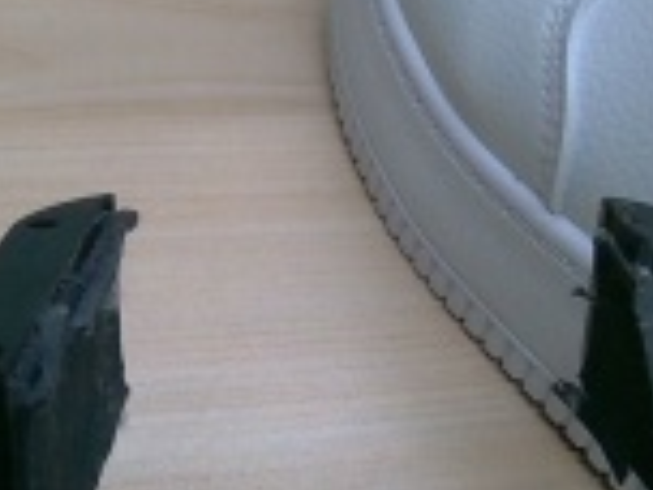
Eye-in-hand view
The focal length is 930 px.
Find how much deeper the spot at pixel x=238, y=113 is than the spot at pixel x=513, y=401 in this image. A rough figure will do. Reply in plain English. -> The spot at pixel x=238, y=113 sits 37 mm further back.
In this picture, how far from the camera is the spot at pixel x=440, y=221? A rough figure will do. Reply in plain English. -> I'd say 170 mm.
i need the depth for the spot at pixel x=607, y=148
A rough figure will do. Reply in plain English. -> It's about 143 mm away.
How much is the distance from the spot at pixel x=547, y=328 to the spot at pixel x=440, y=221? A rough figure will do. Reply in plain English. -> ~28 mm
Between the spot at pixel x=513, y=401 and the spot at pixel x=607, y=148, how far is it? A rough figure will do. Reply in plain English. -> Estimated: 47 mm.
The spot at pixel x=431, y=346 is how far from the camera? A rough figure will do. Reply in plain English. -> The depth is 167 mm.
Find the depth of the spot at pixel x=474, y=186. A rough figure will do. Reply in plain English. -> Maybe 162 mm.
